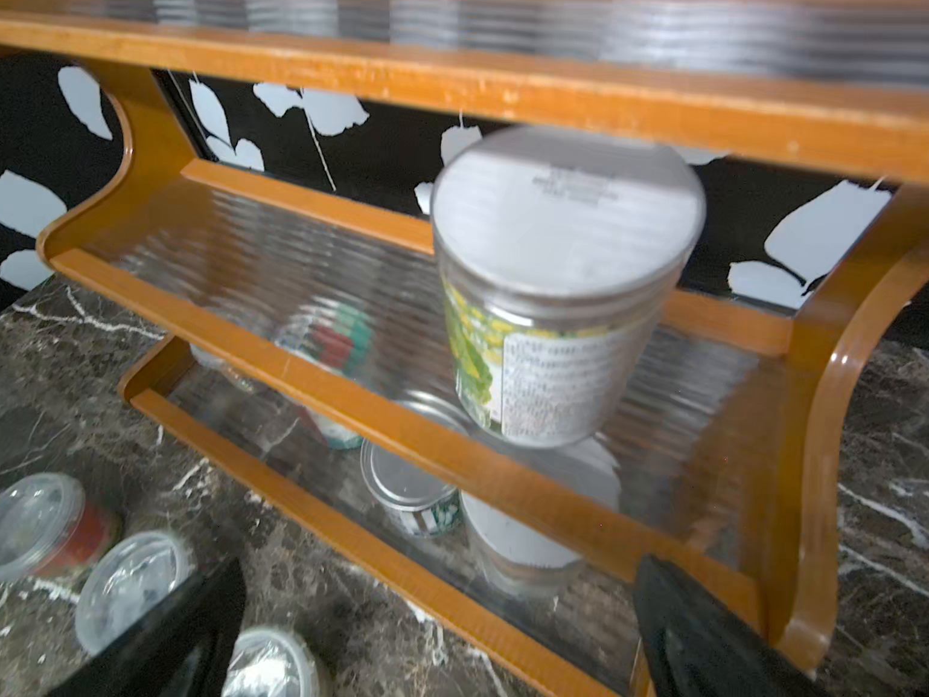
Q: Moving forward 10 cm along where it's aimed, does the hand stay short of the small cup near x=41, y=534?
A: Yes
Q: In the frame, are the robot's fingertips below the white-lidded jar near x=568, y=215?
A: Yes.
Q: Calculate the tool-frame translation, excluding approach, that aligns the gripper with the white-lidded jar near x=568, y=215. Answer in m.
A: Go 0.041 m right and 0.065 m up.
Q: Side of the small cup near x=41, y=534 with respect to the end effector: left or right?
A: Left, judging by the image.
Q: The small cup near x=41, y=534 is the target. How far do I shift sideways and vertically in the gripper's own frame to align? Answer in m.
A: Move 0.283 m left and 0.156 m down.
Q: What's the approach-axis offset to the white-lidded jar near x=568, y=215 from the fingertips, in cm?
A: 6.6 cm or so.
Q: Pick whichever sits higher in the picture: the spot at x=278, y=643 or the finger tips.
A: In the picture, the finger tips appear higher than the spot at x=278, y=643.
